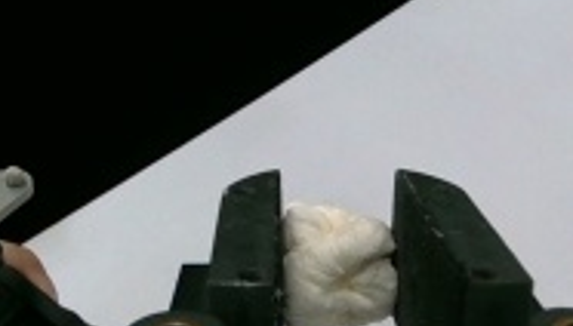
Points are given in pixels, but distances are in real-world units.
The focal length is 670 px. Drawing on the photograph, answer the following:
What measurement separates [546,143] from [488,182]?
3.8 cm

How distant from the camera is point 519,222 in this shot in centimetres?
31.3

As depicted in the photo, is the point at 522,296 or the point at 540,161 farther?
the point at 540,161

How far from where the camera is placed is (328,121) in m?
0.458

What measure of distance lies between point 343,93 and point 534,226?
202mm

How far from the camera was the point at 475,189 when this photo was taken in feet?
1.128

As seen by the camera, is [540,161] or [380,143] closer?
[540,161]

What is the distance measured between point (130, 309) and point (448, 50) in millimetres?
270

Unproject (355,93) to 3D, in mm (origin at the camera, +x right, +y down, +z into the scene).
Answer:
(49, -48, 471)

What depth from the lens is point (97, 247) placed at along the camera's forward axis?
1.493ft

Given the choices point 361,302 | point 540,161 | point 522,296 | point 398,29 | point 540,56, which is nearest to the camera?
point 522,296

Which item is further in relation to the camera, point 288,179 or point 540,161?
point 288,179

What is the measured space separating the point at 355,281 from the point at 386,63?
40.8 cm

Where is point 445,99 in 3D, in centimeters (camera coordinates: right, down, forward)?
(9.9, -3.9, 41.8)

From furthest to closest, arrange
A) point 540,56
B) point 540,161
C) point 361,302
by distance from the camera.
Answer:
point 540,56, point 540,161, point 361,302

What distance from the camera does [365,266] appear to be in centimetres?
9.6

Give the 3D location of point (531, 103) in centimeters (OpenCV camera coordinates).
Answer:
(13.8, -3.4, 37.9)

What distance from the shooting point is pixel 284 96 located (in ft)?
1.683

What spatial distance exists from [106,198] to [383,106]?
0.218 meters

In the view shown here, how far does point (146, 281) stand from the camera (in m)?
0.402

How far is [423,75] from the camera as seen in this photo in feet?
1.484

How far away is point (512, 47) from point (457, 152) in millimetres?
103

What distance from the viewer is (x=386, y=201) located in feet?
1.204
